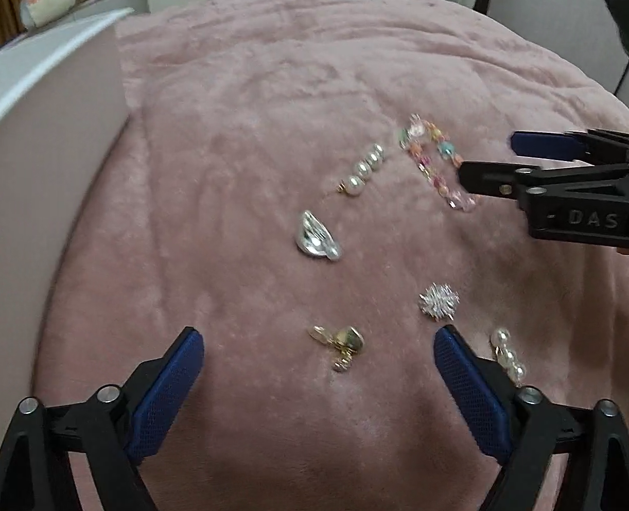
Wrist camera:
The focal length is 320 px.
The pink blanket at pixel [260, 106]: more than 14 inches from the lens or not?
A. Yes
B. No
B

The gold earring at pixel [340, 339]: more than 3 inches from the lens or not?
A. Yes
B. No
A

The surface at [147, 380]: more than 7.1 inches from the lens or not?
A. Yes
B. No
B

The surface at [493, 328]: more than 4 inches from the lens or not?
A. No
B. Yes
B

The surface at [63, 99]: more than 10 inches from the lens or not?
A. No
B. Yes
A

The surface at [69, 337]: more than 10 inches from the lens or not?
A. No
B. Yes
A

